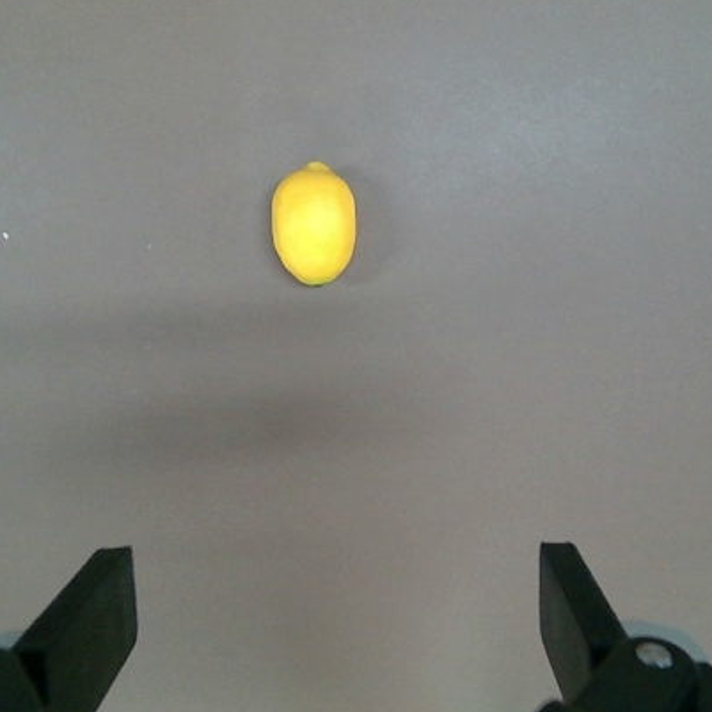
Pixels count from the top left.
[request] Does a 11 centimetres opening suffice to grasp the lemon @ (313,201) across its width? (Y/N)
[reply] Y
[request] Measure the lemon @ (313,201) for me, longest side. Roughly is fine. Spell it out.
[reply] Nine centimetres
